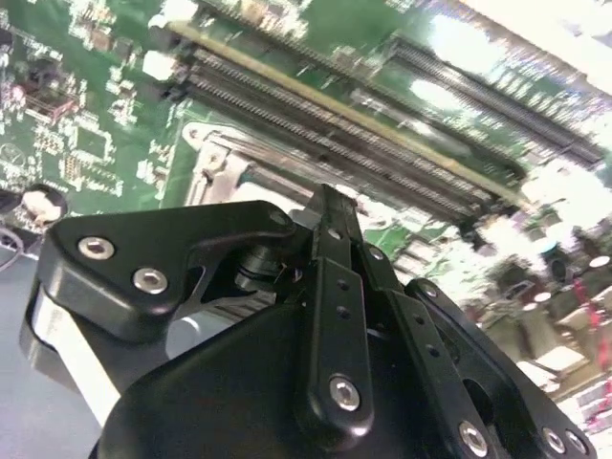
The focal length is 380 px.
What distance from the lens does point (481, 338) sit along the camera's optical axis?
108 mm

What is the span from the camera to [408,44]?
5.19 inches

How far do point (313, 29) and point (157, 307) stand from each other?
0.376 feet

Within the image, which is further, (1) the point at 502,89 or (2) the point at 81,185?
(2) the point at 81,185

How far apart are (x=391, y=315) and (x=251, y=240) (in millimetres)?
42

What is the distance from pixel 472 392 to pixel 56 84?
199 mm

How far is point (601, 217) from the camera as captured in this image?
0.164 m

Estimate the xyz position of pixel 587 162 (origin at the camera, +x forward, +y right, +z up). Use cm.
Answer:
(14.0, 10.6, 2.4)

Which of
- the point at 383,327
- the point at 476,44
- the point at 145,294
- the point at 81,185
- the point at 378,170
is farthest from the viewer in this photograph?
the point at 81,185

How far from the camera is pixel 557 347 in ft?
0.579

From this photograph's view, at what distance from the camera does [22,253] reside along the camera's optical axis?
22.5 centimetres

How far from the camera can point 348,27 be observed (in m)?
0.135

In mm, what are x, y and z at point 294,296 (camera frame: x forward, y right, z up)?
(100, -3, -18)

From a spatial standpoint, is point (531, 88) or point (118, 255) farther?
point (531, 88)

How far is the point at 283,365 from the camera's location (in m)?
0.074

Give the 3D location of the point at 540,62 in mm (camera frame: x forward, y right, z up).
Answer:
(132, 84, 58)

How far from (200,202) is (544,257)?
17.0cm

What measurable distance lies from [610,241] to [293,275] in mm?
153

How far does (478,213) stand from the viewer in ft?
0.536

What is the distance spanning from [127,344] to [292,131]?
0.113 metres

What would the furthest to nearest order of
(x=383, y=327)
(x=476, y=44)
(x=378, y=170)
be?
1. (x=378, y=170)
2. (x=476, y=44)
3. (x=383, y=327)

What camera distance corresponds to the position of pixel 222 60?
0.147 meters

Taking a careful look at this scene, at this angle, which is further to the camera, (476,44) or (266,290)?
(476,44)
